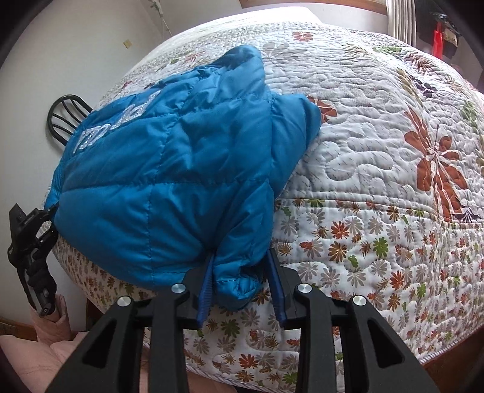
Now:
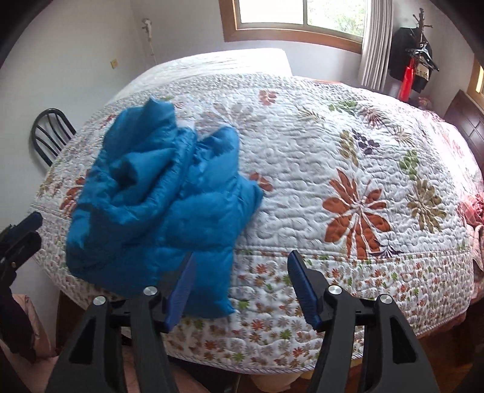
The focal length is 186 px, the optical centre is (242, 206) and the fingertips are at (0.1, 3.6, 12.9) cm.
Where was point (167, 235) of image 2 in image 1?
[162, 165]
